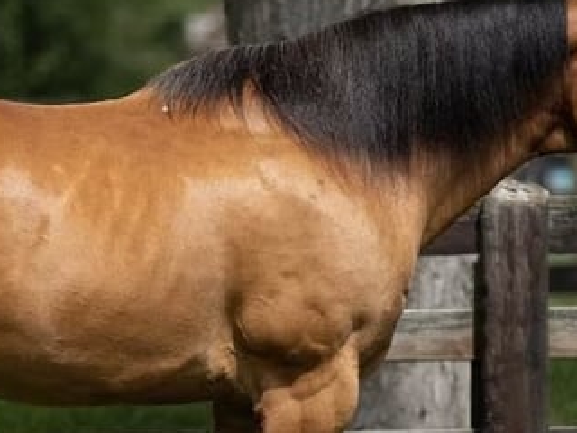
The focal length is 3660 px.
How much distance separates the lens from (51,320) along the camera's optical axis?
10246 millimetres

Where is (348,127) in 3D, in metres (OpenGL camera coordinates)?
(0.18, 0.26, -10.90)

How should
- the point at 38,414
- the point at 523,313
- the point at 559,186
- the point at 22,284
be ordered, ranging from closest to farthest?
1. the point at 22,284
2. the point at 523,313
3. the point at 38,414
4. the point at 559,186

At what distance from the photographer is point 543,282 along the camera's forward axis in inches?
513

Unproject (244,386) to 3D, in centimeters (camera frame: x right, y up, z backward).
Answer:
(-13, -50, -1074)

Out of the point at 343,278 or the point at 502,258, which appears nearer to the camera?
the point at 343,278

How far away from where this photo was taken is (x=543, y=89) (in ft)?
36.6

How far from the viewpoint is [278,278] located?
10503 mm

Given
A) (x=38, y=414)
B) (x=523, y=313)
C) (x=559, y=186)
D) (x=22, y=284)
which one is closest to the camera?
(x=22, y=284)

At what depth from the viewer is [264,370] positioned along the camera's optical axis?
10643 mm

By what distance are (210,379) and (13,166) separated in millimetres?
927

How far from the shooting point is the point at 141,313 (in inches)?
408

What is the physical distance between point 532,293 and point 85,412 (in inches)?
297

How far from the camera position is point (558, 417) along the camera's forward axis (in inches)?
763

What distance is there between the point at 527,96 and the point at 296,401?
1251 mm

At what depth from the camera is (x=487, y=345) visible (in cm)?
1306

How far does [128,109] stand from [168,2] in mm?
49673

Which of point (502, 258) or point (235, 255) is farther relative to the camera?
point (502, 258)

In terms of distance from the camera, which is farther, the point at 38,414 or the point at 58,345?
the point at 38,414

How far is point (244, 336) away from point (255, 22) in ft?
20.4

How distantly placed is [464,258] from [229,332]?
6390mm

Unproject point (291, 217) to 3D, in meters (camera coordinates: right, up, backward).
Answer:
(0.01, 0.00, -10.56)

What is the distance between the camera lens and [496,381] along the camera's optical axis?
42.9 feet
